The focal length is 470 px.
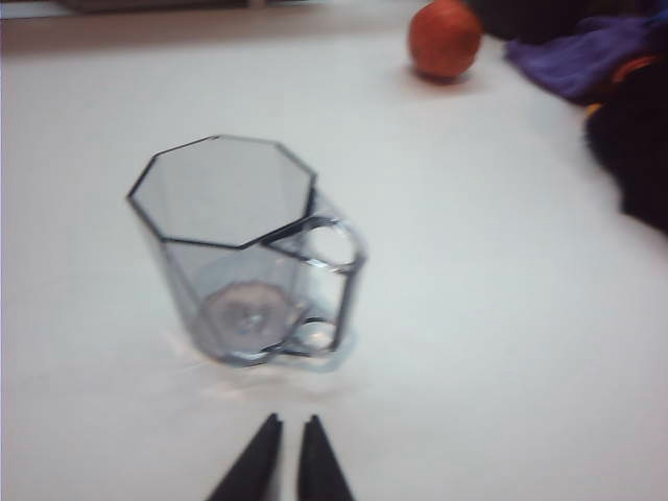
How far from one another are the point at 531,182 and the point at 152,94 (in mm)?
357

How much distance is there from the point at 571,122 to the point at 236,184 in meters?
0.38

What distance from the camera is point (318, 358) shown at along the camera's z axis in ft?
0.89

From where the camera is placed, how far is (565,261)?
0.34 meters

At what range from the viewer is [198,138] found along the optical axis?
0.41 meters

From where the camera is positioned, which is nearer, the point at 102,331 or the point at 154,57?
the point at 102,331

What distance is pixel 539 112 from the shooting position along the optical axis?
0.48m

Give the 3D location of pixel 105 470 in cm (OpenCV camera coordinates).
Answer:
(-10.9, 10.3, 22.1)

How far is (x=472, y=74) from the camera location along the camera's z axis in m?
0.53

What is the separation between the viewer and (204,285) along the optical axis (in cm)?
20.9

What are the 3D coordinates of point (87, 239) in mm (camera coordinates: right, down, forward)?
(-170, -6, 320)

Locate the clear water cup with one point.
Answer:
[245, 252]

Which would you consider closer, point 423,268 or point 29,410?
point 29,410

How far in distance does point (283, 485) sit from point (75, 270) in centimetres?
18.8

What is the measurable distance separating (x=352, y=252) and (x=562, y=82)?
13.39 inches

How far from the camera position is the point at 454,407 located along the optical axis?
255 mm

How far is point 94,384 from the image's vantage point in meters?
0.25

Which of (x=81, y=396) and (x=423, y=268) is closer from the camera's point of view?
(x=81, y=396)
